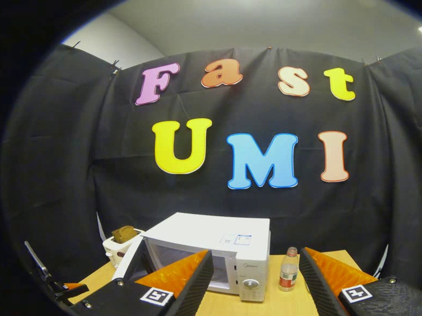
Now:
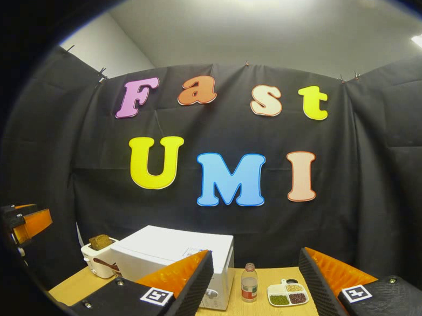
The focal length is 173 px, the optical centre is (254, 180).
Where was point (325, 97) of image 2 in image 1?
[351, 78]
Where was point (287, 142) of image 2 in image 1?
[318, 121]
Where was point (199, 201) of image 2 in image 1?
[230, 185]
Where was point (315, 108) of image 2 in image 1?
[342, 89]
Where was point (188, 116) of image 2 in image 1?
[214, 98]
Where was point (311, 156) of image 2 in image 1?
[343, 136]
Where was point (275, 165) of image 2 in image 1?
[308, 145]
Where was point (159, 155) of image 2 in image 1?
[186, 138]
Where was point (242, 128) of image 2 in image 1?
[271, 108]
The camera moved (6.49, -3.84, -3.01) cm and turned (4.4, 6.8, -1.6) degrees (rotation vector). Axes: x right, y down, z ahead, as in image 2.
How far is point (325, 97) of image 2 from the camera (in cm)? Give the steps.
Match in image 1: (351, 78)
Lens distortion: too large to triangulate
Depth ~ 91.4 cm
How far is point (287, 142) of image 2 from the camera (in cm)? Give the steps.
Match in image 1: (318, 121)
Lens distortion: too large to triangulate
Depth ~ 88.5 cm
